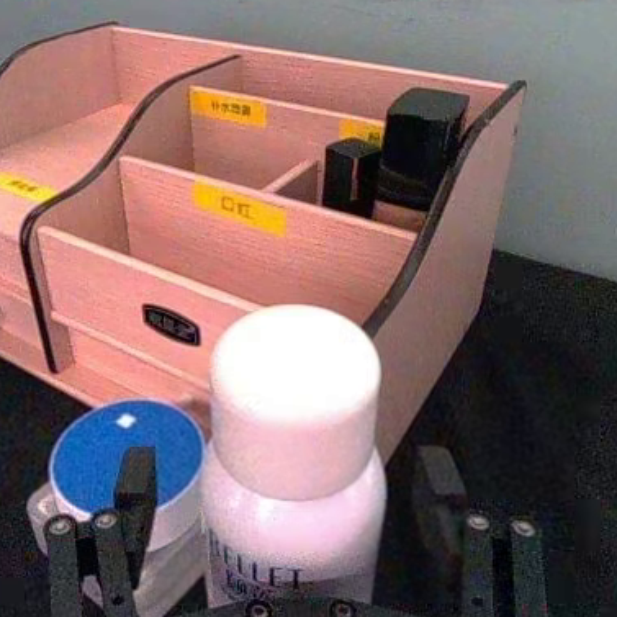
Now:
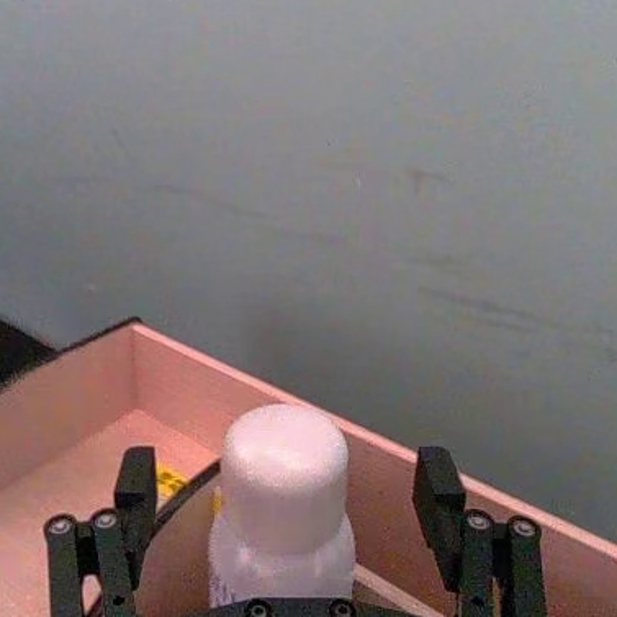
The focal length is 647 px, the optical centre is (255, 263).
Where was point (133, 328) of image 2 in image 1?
[112, 28]
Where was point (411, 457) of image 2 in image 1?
[326, 60]
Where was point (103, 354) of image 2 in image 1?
[92, 45]
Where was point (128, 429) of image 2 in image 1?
[113, 112]
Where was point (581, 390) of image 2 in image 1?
[450, 39]
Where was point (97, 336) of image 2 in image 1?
[86, 29]
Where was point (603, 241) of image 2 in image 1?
out of view
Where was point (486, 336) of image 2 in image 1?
[383, 12]
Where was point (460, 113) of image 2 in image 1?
out of view
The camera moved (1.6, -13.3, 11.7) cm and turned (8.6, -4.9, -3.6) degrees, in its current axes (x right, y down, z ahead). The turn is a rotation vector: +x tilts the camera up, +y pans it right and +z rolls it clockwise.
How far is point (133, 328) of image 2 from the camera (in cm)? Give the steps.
Same point in image 1: (112, 28)
Lens distortion: small
Corrected for the turn = (112, 28) rotated by (-8.6, 4.9, 3.6) degrees = (185, 129)
Shift in y = 129 − 328 = -199 px
Pixels from centre = 129 − 263 = -134 px
Depth = (focal length × move down − pixels from centre × move ahead) ÷ shift = (647 × (-13.3) − (-134) × 11.7) ÷ (-199) = (-8605.1 − (-1567.8)) ÷ (-199) = -7037.3 ÷ (-199) = 35.4 cm
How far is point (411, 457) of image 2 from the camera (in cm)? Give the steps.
Same point in image 1: (326, 60)
Lens distortion: small
Corrected for the turn = (326, 60) rotated by (-8.6, 4.9, 3.6) degrees = (389, 167)
Shift in y = 167 − 457 = -290 px
Pixels from centre = 167 − 263 = -96 px
Depth = (focal length × move down − pixels from centre × move ahead) ÷ shift = (647 × (-13.3) − (-96) × 11.7) ÷ (-290) = (-8605.1 − (-1123.2)) ÷ (-290) = -7481.9 ÷ (-290) = 25.8 cm
